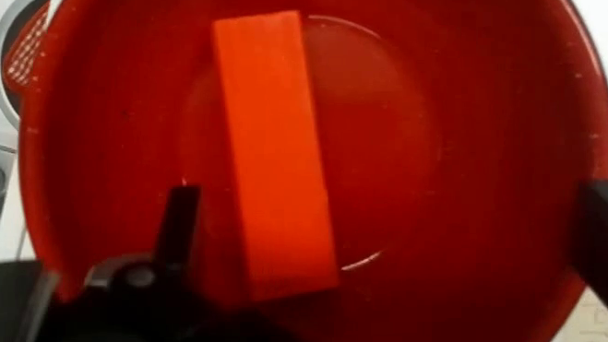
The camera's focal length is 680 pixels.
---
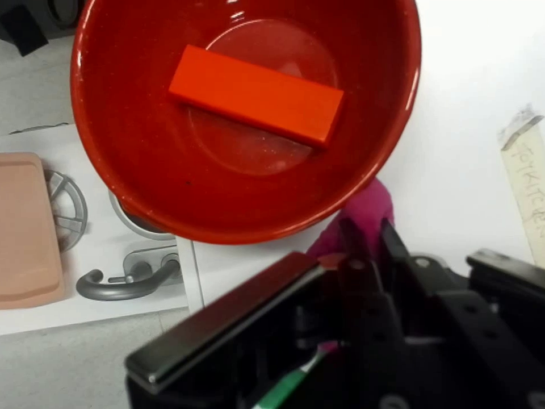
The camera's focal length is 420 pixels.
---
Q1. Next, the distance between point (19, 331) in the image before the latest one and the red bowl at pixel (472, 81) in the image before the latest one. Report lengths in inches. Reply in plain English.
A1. In the real scene, point (19, 331) in the image before the latest one and the red bowl at pixel (472, 81) in the image before the latest one are separated by 5.9 inches, point to point.

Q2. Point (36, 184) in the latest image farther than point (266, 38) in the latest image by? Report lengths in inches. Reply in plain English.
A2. Taking point (266, 38) in the latest image as the reference, point (36, 184) in the latest image is farther away by 15.3 inches.

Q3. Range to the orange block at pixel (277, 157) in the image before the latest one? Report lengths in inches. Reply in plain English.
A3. The range from the camera to the orange block at pixel (277, 157) in the image before the latest one is 8.5 inches.

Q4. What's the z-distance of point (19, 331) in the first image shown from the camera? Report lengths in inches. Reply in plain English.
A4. Point (19, 331) in the first image shown sits 3.9 inches from the camera.

